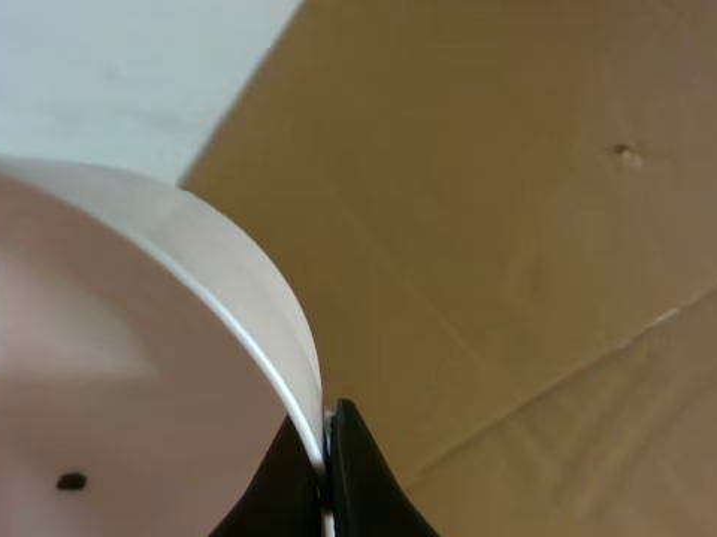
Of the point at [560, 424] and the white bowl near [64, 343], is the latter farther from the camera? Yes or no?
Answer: no
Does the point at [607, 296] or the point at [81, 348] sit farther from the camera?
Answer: point at [607, 296]
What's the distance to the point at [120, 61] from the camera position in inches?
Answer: 13.3
